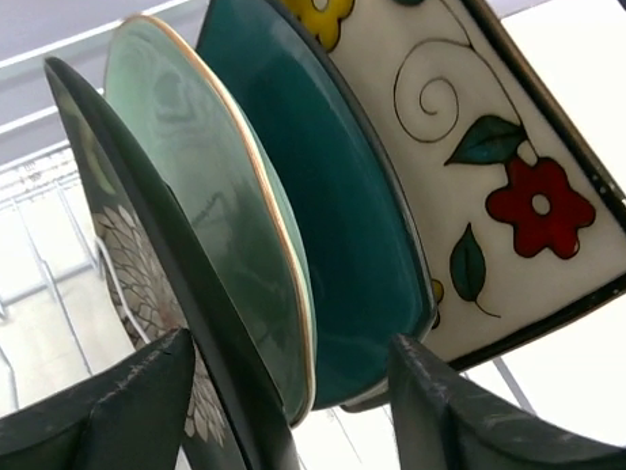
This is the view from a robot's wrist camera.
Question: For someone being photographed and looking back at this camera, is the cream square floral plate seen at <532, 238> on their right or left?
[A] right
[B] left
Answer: [B] left

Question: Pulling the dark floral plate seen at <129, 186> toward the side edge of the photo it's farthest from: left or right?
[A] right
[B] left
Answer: [A] right

